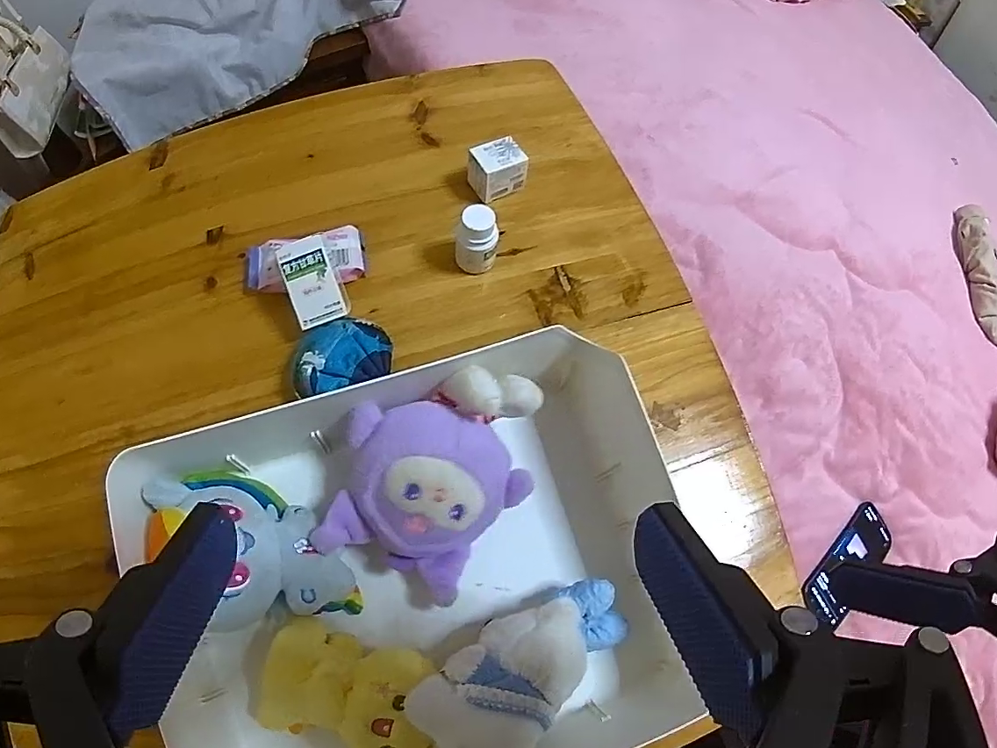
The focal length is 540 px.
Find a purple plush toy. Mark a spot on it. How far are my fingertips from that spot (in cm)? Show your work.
Where the fingertips would meet: pixel (429, 502), depth ≈ 13.1 cm
Purple plush toy: pixel (430, 471), depth ≈ 28.7 cm
Ahead = object depth - fingertip depth = 28.7 - 13.1 = 15.6 cm
Right of the fingertips ≈ 0.0 cm
Down from the fingertips ≈ 2.4 cm
Straight-line distance = √(ahead² + right² + down²) = √(15.6² + 0.0² + 2.4²) = 15.8 cm
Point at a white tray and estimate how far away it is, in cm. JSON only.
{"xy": [591, 455], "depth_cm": 34.8}
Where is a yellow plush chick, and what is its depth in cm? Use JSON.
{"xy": [376, 728], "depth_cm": 24.8}
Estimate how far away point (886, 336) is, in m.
0.53
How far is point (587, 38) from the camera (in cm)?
70.6
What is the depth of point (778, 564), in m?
0.32
